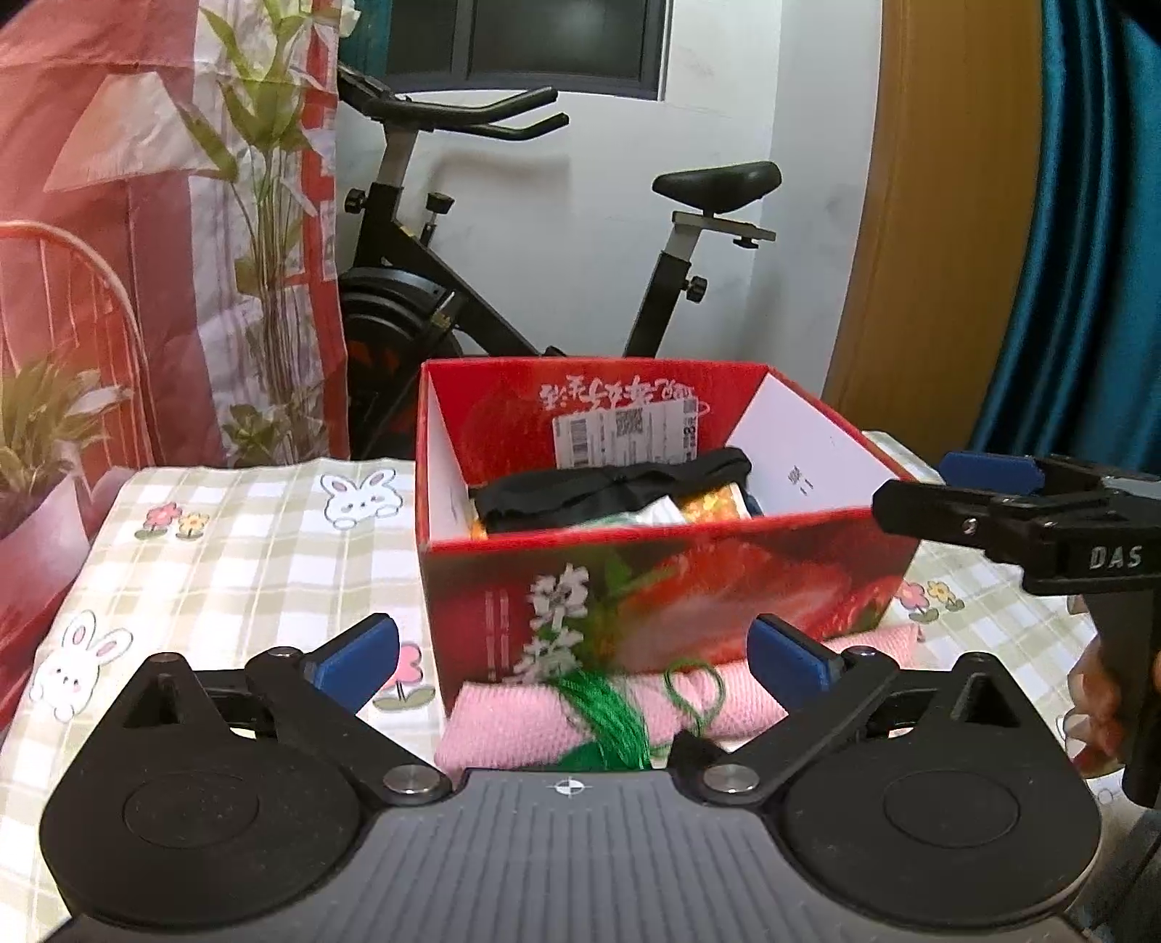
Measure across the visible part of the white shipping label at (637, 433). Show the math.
Real span ~ 13.0 cm
Edge pixels: (554, 442), (697, 428)
Span in the image = sqrt((697 - 554)**2 + (442 - 428)**2) = 144 px
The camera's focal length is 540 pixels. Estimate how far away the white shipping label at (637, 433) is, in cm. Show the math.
Distance from the camera = focal length * real span / span in the image = 540 * 13.0 / 144 = 48.8 cm
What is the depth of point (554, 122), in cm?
98.9
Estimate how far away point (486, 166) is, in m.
1.12
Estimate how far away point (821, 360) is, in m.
0.92
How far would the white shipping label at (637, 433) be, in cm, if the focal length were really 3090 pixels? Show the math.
Distance from the camera = focal length * real span / span in the image = 3090 * 13.0 / 144 = 279.0 cm
